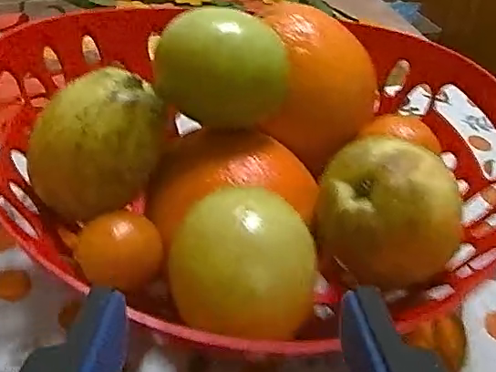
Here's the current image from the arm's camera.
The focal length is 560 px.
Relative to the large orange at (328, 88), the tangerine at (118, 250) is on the left in the image.
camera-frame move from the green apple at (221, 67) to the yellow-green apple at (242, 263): 8 mm right, 66 mm down and 56 mm back
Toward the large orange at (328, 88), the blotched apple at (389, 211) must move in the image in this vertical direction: up.
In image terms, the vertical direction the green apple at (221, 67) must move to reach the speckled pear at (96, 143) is down.
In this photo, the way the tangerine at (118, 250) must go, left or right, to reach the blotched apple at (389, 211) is right.
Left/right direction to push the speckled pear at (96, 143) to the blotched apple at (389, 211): right.
